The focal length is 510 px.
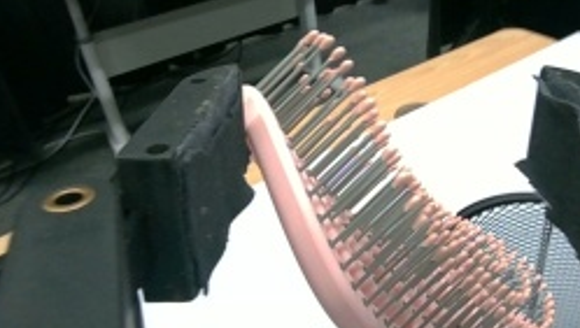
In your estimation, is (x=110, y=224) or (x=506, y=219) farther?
(x=506, y=219)

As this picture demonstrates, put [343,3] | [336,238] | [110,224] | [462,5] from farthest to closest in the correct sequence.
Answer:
[343,3], [462,5], [336,238], [110,224]

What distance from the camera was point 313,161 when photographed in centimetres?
9.6

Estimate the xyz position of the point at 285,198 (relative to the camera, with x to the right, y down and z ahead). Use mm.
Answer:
(0, 6, 87)

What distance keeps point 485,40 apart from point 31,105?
1628 mm

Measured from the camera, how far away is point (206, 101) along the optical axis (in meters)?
0.088

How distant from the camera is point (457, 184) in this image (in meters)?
0.381

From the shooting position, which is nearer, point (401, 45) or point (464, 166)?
point (464, 166)

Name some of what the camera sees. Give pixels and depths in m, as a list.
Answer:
- pink brush (385, 252): 0.096 m

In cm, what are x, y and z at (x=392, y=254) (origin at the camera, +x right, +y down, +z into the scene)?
(2.0, 1.7, 9.6)

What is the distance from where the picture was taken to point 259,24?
1.820m

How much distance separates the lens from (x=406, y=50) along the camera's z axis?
1966 mm

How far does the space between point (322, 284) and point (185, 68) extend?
210.5 cm

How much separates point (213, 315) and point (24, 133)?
4.713 ft

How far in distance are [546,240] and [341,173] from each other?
0.563ft

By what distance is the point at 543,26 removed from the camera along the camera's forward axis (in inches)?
48.89

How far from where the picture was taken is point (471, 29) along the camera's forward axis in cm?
142.0

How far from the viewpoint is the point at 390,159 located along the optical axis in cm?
9.7
